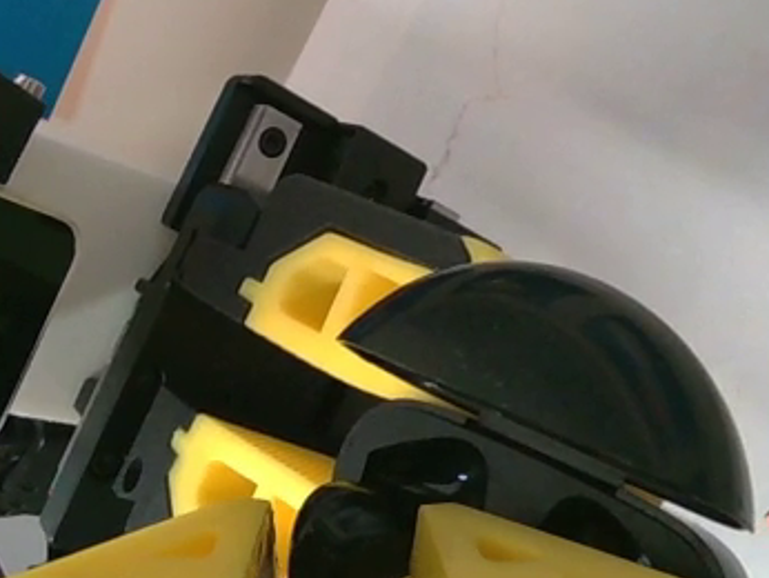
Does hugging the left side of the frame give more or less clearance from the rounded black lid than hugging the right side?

more

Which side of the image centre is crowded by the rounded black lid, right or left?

right

